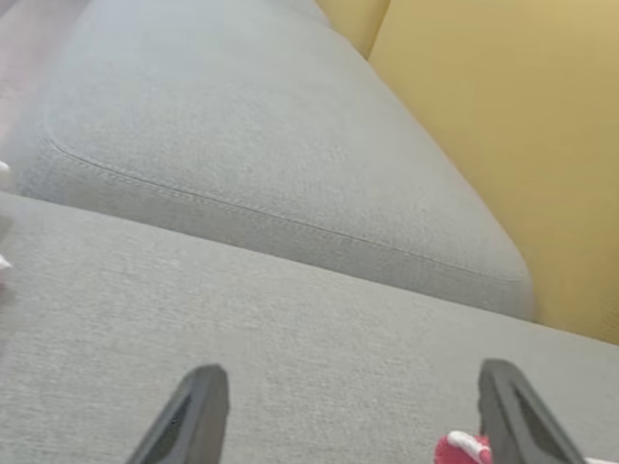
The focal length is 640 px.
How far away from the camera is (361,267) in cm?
61.5

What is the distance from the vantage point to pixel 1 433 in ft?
0.720

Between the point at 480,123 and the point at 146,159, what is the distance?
0.611 meters

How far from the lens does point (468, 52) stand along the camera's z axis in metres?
1.128

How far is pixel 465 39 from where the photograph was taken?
115.1 centimetres

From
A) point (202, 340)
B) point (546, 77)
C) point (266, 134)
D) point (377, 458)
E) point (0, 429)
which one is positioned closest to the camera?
point (0, 429)

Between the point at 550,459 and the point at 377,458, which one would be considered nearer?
the point at 550,459

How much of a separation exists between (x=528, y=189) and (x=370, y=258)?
0.332 meters

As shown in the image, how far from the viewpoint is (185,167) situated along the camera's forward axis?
1.908 feet

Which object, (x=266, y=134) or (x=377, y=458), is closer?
(x=377, y=458)

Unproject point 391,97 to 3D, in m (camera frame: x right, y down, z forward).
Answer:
(0.147, -0.236, 1.169)

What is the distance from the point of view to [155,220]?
56.1cm

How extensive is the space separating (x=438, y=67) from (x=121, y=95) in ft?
2.395

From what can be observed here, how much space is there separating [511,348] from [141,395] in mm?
266

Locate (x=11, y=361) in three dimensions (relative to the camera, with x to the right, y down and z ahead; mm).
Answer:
(-118, 51, 252)

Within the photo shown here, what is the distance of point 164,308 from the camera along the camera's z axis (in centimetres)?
32.3

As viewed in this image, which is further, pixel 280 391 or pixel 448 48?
pixel 448 48

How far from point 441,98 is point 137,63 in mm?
600

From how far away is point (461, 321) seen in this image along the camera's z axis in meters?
0.441

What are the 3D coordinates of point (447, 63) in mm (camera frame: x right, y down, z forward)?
(251, -303, 1193)

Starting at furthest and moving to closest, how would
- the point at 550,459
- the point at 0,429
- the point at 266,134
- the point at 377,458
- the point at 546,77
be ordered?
the point at 546,77
the point at 266,134
the point at 377,458
the point at 0,429
the point at 550,459

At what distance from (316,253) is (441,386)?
0.275 metres

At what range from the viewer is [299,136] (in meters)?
0.702
